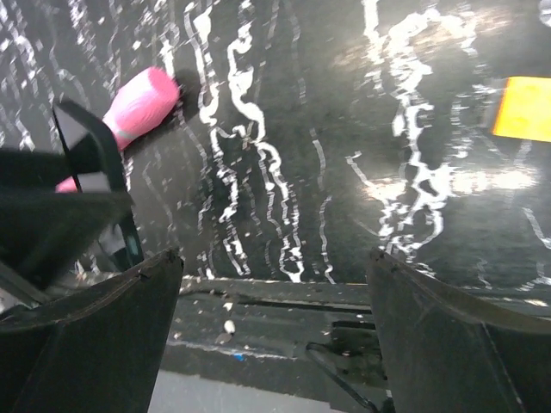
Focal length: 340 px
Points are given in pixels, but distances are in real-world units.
Q1. Kindly provide the distance between the spot at pixel 519,60 and the spot at pixel 319,59.
A1. It comes to 13.7 cm.

Q2. Length of the straight line joining the spot at pixel 358,316 and the spot at pixel 362,390?
A2. About 8.4 cm apart.

Q3. Find how much deeper the spot at pixel 362,390 is than the spot at pixel 148,386 in this image.
A3. Something like 23.6 cm.

